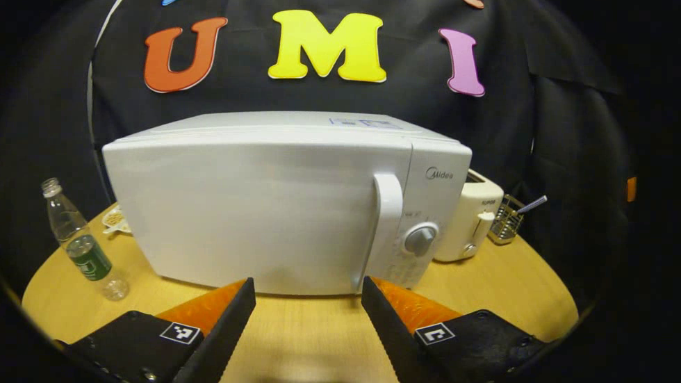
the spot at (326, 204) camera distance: 19.0 cm
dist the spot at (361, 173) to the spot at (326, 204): 4.3 cm
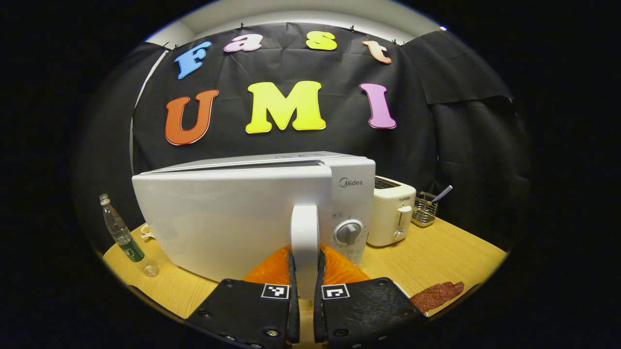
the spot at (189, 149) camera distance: 53.3 cm
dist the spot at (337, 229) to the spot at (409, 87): 95.4 cm
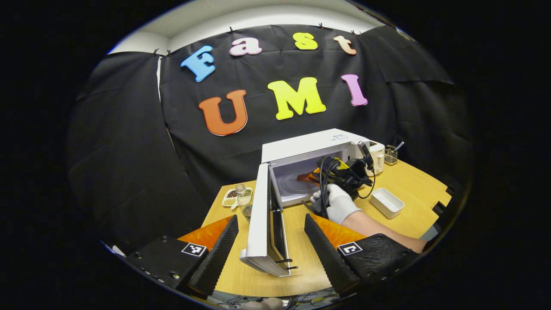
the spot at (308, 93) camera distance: 80.5 cm
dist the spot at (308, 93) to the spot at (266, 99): 28.6 cm
